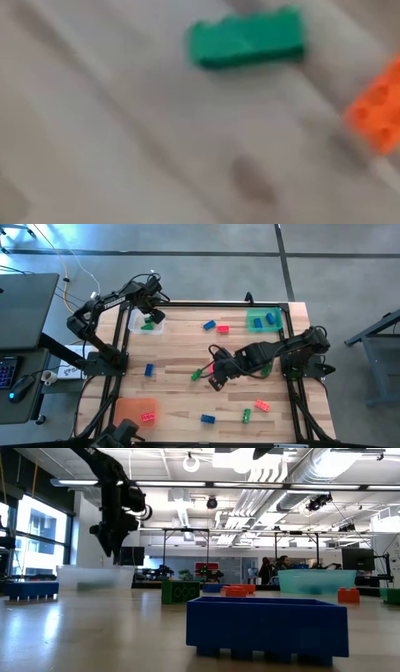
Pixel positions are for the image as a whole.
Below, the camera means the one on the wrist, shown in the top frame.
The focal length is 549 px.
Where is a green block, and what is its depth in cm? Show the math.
Position in the image: (245, 39)
Endpoints: (187, 45), (305, 32)
Size in pixels = √((305 - 187)² + (45 - 32)²) = 119 px
Actual size ≈ 6.6 cm
Distance = focal length × actual size / size in pixels = 549 × 6.6 / 119 = 30.4 cm
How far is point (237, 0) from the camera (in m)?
0.334
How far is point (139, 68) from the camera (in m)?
0.350
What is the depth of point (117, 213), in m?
0.352
